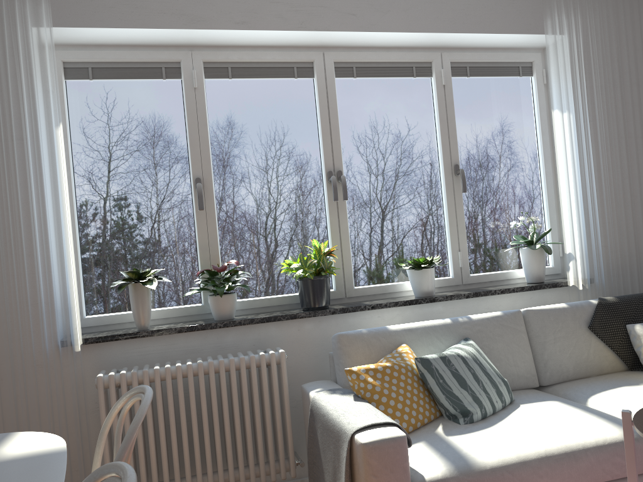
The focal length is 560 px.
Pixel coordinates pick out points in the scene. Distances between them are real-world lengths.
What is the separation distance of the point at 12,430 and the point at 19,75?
1635mm

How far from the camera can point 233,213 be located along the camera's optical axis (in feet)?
10.3

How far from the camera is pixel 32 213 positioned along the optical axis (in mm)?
2592

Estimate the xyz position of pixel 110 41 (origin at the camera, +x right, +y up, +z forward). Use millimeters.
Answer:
(-1110, 1099, 2925)

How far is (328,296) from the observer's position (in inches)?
119

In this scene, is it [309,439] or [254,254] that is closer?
[309,439]

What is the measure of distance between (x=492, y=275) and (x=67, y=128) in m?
2.60

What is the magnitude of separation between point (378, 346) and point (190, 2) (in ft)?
6.54

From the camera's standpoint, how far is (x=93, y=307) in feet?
9.66

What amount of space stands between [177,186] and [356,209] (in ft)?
3.42

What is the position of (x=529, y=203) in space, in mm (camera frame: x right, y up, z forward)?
(1354, 307, 3633)

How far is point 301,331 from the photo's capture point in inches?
117

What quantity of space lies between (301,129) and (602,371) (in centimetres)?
212

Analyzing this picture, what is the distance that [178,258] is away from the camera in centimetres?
306

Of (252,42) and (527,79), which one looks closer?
(252,42)

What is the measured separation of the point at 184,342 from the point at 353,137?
154 cm

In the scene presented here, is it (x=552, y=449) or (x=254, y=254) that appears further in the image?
(x=254, y=254)

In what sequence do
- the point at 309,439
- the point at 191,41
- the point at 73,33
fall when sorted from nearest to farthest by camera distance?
the point at 309,439, the point at 73,33, the point at 191,41

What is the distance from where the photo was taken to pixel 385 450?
1861mm

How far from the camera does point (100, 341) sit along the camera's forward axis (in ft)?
8.79

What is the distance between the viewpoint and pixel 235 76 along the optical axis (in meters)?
3.15

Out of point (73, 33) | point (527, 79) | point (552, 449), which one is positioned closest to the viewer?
point (552, 449)

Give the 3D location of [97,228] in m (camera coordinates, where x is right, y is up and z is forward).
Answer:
(-1.19, 0.12, 2.96)
